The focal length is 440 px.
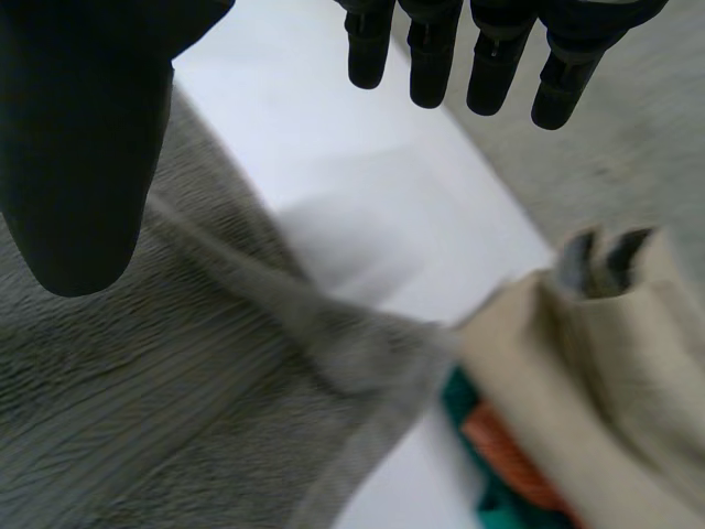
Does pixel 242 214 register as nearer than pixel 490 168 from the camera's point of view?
Yes

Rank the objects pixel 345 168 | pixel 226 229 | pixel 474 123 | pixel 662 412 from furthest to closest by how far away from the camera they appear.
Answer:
pixel 474 123 > pixel 345 168 > pixel 226 229 > pixel 662 412

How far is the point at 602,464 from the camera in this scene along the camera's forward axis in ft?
0.592

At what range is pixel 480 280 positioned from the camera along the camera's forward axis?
0.408 meters

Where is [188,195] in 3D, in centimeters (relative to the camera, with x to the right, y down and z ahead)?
(-8.8, -3.6, 23.9)

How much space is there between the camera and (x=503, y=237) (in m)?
0.508

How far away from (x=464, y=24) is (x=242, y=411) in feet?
1.855

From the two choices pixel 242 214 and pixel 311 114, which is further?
pixel 311 114

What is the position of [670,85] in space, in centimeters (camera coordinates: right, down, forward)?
(35.6, -19.4, 47.6)

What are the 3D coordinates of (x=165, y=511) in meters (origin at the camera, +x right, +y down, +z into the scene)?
(-0.068, 0.093, 0.159)

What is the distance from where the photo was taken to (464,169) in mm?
538

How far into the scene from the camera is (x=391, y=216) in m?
0.363

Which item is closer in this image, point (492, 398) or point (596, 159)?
point (492, 398)

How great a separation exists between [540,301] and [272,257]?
5.97 inches

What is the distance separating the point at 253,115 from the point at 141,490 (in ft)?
0.802

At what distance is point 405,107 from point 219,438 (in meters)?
0.435

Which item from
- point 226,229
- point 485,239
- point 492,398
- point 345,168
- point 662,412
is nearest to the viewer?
point 662,412

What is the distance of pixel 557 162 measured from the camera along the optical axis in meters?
0.562

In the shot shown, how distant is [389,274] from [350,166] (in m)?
0.101

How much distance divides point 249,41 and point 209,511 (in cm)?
34.1

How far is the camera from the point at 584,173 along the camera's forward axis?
1.803 feet

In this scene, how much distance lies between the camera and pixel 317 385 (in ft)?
0.752

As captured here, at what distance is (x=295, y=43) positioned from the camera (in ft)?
1.347
